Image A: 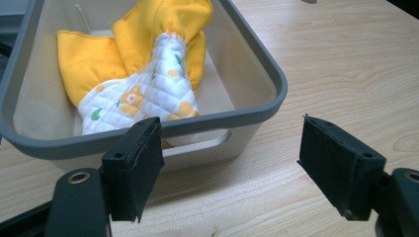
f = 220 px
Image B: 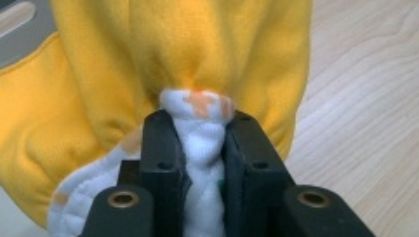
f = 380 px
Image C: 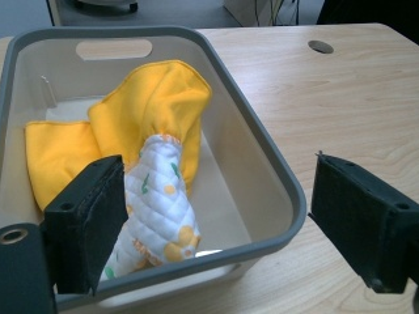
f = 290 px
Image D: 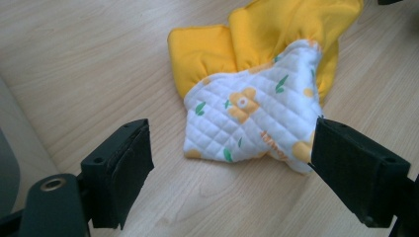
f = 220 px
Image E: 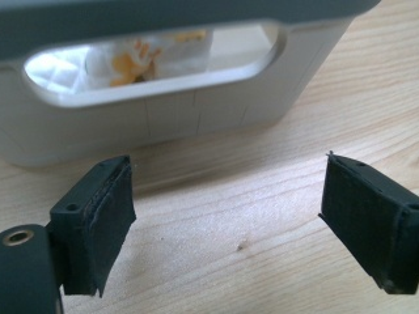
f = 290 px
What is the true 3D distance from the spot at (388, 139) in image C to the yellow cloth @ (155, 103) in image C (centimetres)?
Approx. 34.0cm
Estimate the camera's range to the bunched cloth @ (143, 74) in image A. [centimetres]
Approx. 20.5cm
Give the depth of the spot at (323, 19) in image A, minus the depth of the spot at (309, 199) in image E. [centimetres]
29.9cm
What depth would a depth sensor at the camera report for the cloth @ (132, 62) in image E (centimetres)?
Approx. 11.6cm
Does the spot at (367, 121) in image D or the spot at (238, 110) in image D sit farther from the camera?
The spot at (367, 121) in image D
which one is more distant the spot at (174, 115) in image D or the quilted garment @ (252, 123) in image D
The spot at (174, 115) in image D
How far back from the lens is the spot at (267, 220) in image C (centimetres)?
Approx. 23.1cm
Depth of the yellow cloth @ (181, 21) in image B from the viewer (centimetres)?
Approx. 8.1cm
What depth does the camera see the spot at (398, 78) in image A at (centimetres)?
Approx. 35.2cm
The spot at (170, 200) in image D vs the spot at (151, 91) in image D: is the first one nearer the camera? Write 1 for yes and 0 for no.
1
